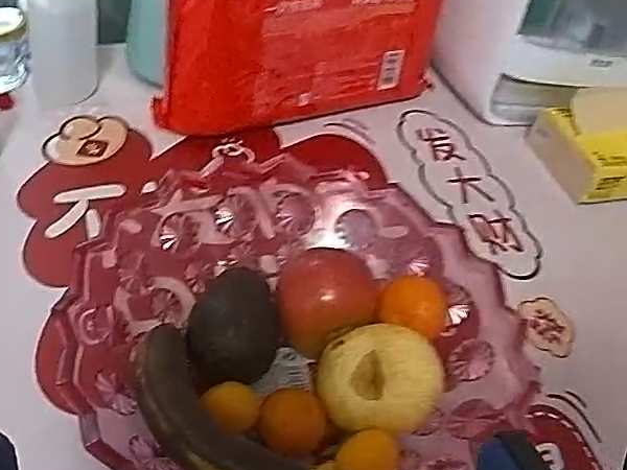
Operator: Is the red apple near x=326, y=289 too broad to fit between fingers with a 37 mm opening?
(A) Yes
(B) No
Robot: (A) Yes
Operator: Is the dark avocado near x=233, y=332 narrow enough to be grasped by fingers that can open only to 40 mm?
(A) Yes
(B) No
Robot: (B) No
